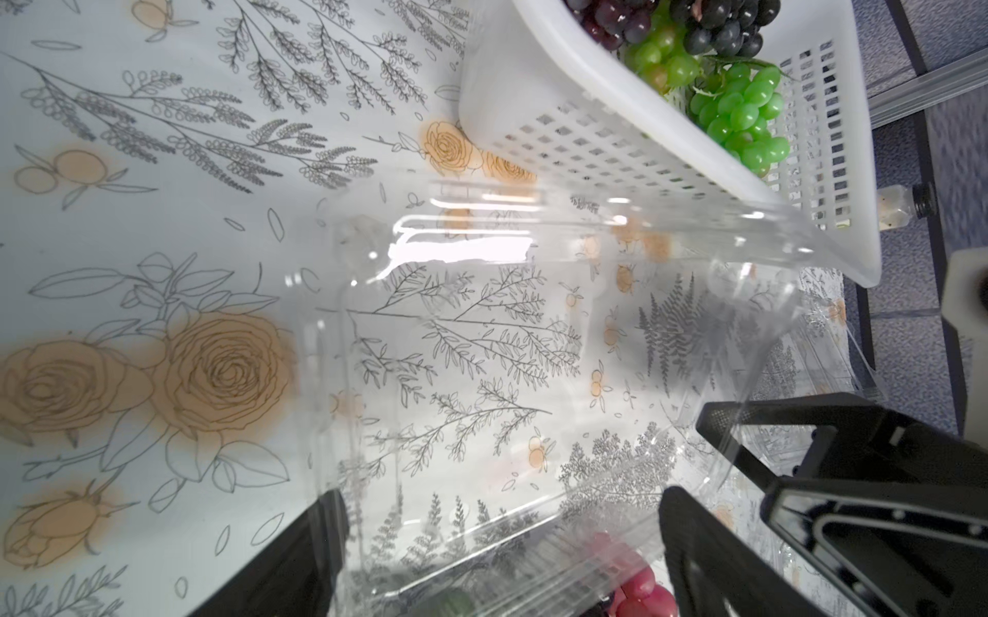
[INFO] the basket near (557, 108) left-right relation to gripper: Right.
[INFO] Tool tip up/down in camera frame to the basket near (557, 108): Up.
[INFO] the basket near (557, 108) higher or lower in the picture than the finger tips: Higher.
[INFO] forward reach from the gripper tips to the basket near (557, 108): 91 mm.
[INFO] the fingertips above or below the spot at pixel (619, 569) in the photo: Above.
